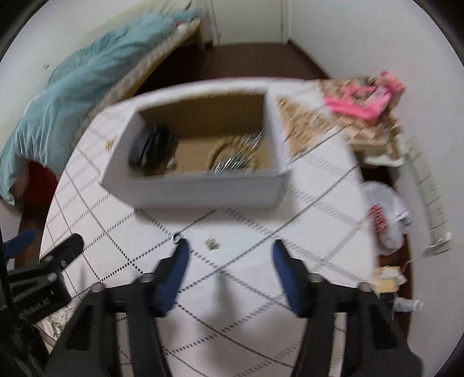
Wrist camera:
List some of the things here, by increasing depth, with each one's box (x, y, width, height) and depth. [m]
white cardboard box: [99, 92, 190, 117]; 0.149 m
small silver ring: [171, 232, 11, 12]; 0.189 m
black plastic object: [129, 125, 46, 44]; 0.206 m
gold bracelet: [206, 136, 53, 35]; 0.232 m

